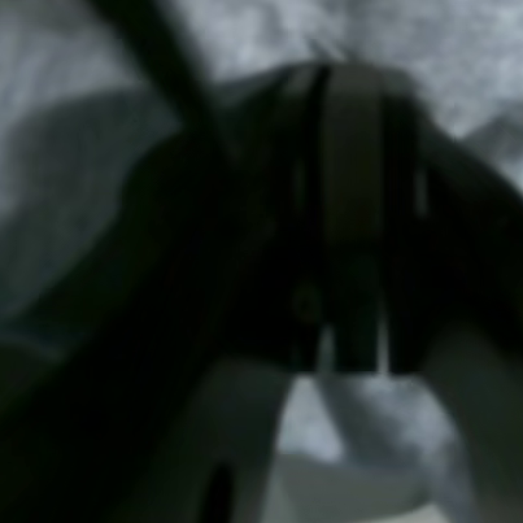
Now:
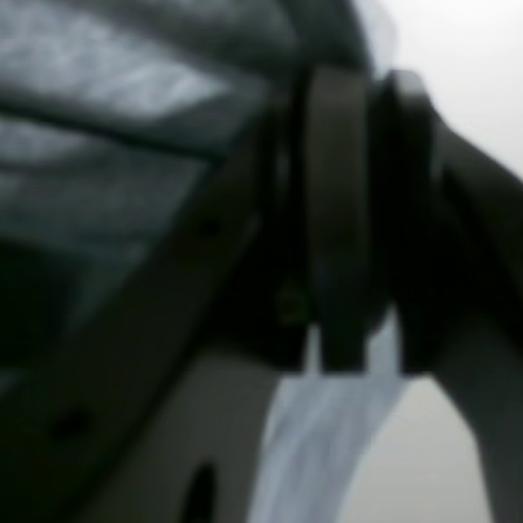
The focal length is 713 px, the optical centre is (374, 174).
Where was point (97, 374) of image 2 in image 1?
on the gripper
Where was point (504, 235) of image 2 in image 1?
on the gripper
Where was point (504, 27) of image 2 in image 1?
out of view
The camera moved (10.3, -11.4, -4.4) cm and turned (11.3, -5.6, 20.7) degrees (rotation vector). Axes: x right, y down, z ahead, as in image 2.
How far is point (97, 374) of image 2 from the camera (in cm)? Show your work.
Match in image 1: it moves with the camera, so can't triangulate
Depth by eye ≈ 6.4 cm
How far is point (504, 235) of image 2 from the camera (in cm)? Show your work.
Match in image 1: it moves with the camera, so can't triangulate
Depth by eye ≈ 8.2 cm
